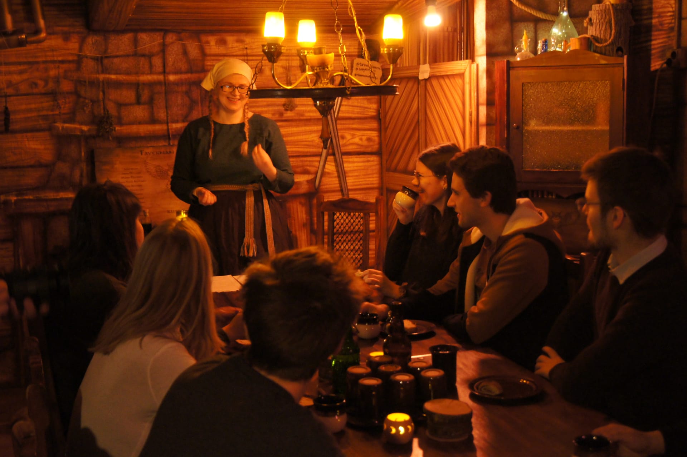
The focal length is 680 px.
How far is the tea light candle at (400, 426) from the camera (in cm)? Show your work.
Endpoints: (398, 412), (398, 444)
True size ≈ 7.3 cm
Size in pixels = 444 - 412 = 32 px
Depth = focal length * true size / size in pixels = 680 * 7.3 / 32 = 155.1 cm
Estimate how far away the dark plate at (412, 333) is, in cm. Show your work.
Endpoints: (381, 327), (435, 332)
True size ≈ 19.2 cm
Size in pixels = sqrt((435 - 381)^2 + (332 - 327)^2) = 54 px
Depth = focal length * true size / size in pixels = 680 * 19.2 / 54 = 241.8 cm
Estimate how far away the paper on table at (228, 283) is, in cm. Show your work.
Endpoints: (211, 284), (244, 282)
True size ≈ 15.1 cm
Size in pixels = sqrt((244 - 211)^2 + (284 - 282)^2) = 33 px
Depth = focal length * true size / size in pixels = 680 * 15.1 / 33 = 311.2 cm
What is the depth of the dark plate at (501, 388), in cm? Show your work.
Endpoints: (470, 390), (542, 390)
True size ≈ 19.3 cm
Size in pixels = 542 - 470 = 72 px
Depth = focal length * true size / size in pixels = 680 * 19.3 / 72 = 182.3 cm
